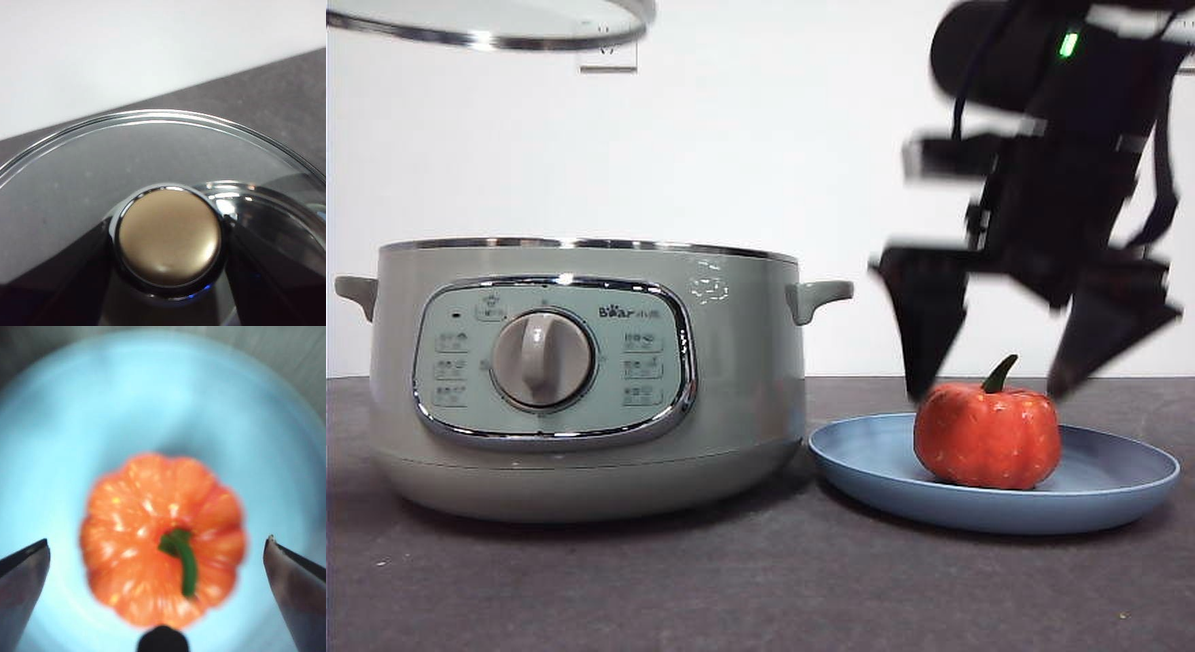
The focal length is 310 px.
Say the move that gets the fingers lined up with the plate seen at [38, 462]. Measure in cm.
6.7cm left, 2.4cm up
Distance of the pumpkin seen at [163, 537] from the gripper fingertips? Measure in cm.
~1.6cm
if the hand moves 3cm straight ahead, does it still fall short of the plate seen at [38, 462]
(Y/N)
Y
